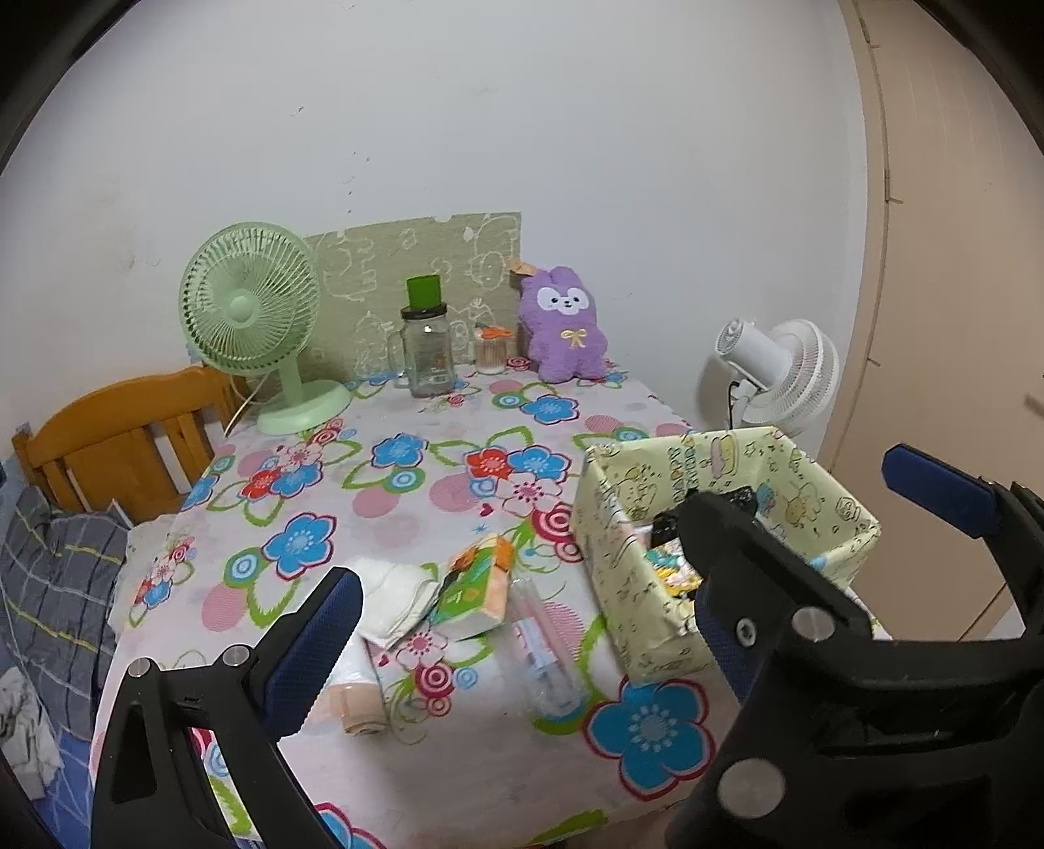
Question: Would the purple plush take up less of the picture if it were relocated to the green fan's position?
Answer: no

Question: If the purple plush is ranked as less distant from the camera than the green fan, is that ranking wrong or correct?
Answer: wrong

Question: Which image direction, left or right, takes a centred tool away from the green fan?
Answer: right

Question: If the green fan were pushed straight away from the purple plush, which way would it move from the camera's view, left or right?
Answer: left

